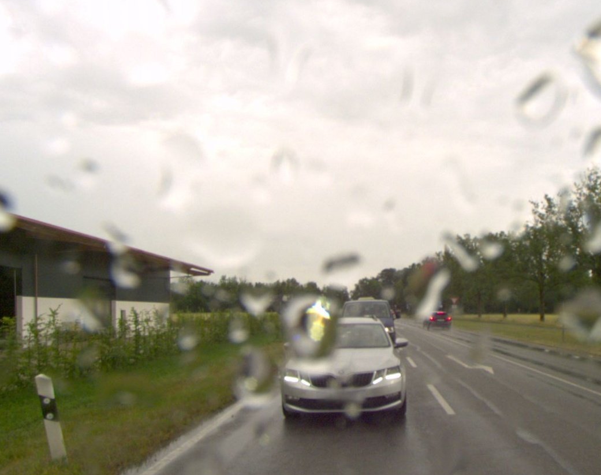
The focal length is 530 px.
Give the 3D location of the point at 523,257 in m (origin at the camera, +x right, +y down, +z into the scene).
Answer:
(21.93, 1.92, 49.28)

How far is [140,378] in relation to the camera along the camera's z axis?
50.9 feet

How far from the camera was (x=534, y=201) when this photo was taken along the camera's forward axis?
40.0 meters

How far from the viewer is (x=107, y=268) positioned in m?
51.1

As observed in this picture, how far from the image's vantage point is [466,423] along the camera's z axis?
22.8ft

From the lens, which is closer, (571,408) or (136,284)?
(571,408)

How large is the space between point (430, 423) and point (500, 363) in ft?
27.3

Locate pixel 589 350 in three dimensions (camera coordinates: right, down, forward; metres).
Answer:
(11.54, 4.44, 19.23)

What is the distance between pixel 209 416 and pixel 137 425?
3.41 feet

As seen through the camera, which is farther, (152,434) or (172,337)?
(172,337)

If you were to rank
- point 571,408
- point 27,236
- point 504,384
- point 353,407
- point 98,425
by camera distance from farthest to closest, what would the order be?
point 27,236, point 504,384, point 98,425, point 571,408, point 353,407

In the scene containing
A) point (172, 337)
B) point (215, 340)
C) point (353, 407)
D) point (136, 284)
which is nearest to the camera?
point (353, 407)

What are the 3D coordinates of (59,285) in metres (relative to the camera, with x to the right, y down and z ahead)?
(-18.27, 4.02, 43.17)

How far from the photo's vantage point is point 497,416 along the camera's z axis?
7259 mm

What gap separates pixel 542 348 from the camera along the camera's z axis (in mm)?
19687

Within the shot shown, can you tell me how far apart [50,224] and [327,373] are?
30916 millimetres

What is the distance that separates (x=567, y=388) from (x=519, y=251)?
4411 centimetres

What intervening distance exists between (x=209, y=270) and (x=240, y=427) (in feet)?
195

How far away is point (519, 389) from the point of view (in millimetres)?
9520

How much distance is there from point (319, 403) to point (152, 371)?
11587 millimetres

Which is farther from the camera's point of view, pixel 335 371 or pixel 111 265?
pixel 111 265

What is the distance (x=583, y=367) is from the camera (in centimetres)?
1312

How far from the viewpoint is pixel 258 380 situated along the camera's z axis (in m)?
11.9
